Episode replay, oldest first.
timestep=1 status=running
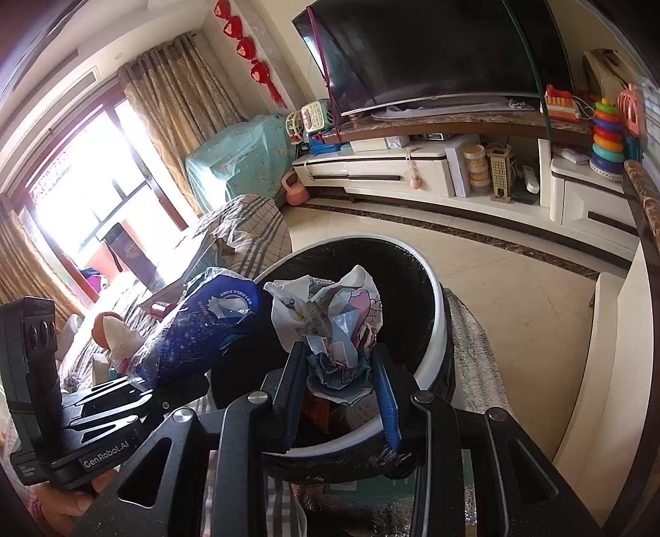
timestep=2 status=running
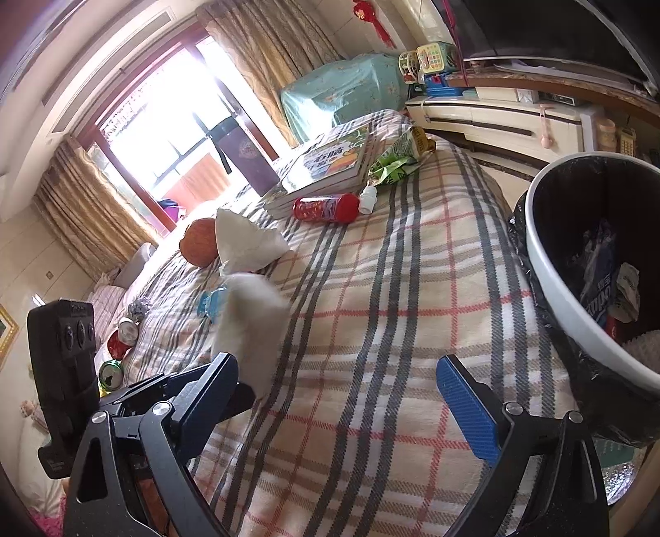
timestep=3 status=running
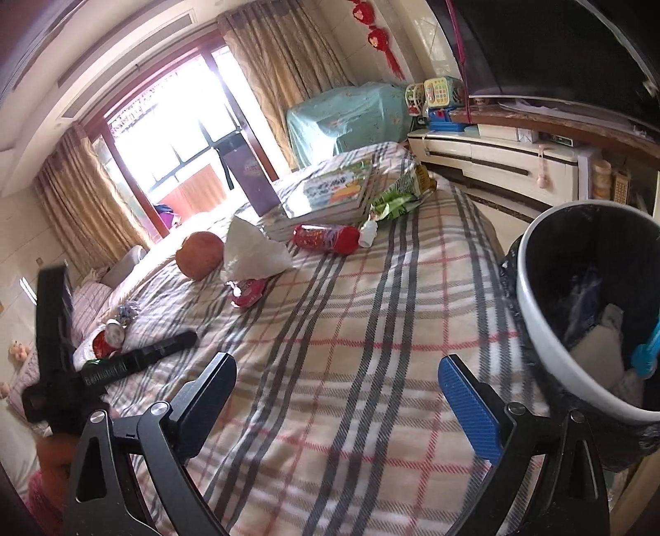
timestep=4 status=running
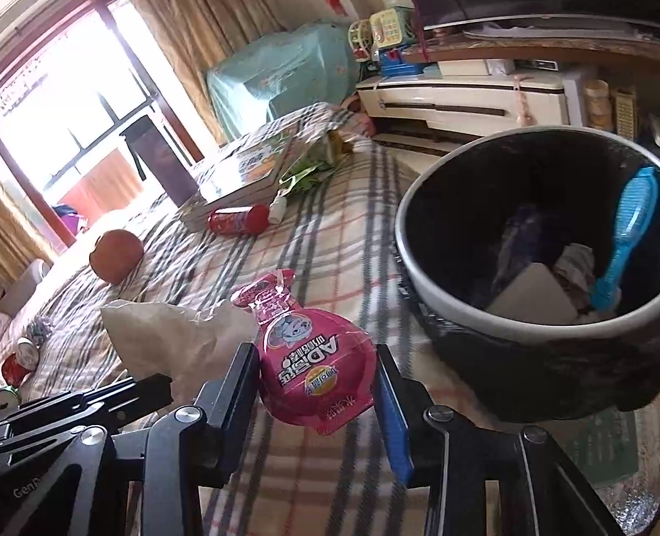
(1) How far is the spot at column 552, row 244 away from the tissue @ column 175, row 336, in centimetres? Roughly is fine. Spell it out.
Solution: thirty-one centimetres
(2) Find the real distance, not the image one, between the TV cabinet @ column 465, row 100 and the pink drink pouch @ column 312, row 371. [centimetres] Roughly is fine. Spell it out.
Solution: one hundred twenty-nine centimetres
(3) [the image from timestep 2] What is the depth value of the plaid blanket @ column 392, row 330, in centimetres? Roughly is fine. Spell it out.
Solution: fifteen centimetres
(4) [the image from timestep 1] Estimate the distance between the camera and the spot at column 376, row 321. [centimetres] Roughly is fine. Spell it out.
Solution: twelve centimetres
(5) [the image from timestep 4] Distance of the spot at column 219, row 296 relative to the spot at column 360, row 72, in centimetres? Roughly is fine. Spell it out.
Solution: one hundred seventy-five centimetres
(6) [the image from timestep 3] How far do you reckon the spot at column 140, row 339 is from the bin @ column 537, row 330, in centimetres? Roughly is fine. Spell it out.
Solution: fifty-one centimetres
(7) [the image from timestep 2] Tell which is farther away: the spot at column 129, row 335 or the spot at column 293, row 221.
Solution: the spot at column 129, row 335
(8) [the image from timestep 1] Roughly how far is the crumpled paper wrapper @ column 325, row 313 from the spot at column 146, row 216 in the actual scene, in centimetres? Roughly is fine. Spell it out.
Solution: four hundred fourteen centimetres
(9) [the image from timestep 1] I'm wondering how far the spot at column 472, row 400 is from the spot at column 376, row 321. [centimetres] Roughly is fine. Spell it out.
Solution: thirty-four centimetres
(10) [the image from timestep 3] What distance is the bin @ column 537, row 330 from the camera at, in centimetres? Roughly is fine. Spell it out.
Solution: ten centimetres
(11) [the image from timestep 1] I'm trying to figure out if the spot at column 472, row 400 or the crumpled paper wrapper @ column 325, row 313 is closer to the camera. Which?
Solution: the crumpled paper wrapper @ column 325, row 313
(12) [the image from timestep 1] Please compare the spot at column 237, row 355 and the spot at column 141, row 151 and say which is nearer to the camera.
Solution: the spot at column 237, row 355
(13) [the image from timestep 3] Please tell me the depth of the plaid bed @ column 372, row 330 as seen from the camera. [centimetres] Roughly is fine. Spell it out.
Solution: eighteen centimetres
